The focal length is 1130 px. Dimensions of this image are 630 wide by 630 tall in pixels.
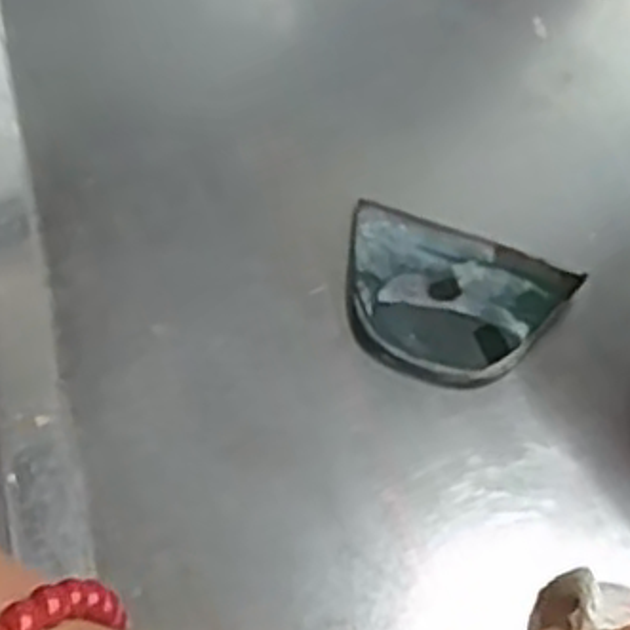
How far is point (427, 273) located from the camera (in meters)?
0.395

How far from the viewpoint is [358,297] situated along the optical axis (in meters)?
0.387

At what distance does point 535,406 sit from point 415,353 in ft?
0.145

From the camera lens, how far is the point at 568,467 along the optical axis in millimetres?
370

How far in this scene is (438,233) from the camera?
0.408m

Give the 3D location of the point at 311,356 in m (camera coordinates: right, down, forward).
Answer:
(-0.001, 0.013, 0.381)

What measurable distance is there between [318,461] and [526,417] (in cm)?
7.1

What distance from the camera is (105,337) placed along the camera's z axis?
387 mm

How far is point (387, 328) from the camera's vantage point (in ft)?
1.246

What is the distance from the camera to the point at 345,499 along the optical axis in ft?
1.184

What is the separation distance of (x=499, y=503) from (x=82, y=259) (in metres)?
0.163

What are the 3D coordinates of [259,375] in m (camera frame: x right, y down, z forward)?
(-0.018, 0.019, 0.377)

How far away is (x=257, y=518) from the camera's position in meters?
0.358

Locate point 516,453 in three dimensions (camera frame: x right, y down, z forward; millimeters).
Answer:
(66, 45, 371)

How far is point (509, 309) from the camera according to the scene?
39.0 cm
